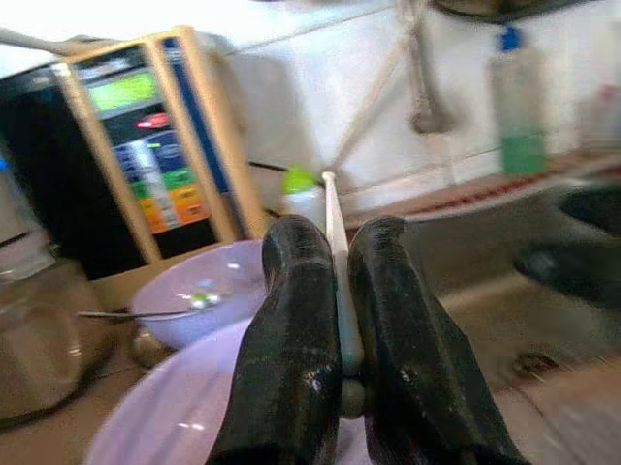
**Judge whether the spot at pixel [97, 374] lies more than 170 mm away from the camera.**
Yep.

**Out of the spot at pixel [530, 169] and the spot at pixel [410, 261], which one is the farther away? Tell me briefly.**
The spot at pixel [530, 169] is farther.

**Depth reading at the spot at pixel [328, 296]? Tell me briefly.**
Estimated at 70 mm.

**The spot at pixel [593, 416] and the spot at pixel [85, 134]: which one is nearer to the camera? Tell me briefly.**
The spot at pixel [593, 416], it seems.

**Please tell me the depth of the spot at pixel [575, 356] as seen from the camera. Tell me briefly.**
It's roughly 440 mm from the lens.

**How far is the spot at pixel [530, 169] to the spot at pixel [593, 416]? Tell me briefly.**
Around 438 mm.

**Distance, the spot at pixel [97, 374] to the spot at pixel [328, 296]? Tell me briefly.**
That's roughly 384 mm.

